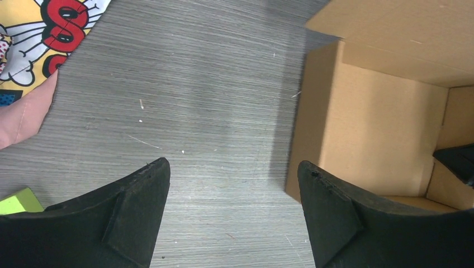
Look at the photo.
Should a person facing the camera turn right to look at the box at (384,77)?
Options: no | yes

no

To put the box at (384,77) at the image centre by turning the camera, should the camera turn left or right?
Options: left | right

right

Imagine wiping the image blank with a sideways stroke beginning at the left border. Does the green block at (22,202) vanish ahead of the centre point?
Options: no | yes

yes

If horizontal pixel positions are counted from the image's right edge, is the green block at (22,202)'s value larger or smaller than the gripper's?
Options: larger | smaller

larger

